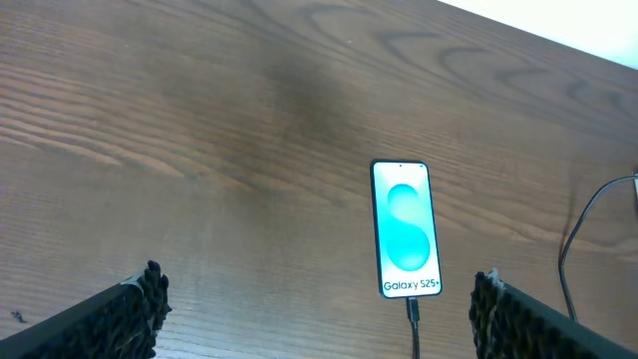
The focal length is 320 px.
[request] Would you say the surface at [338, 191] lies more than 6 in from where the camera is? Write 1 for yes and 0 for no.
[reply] 1
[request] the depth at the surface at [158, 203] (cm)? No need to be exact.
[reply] 33 cm from the camera.
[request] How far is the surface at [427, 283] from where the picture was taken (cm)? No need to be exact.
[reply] 37 cm.
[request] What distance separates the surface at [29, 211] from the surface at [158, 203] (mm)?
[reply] 109 mm
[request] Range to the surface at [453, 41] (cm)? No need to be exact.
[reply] The surface at [453, 41] sits about 49 cm away.
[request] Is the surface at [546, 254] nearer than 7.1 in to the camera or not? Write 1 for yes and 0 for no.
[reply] 0
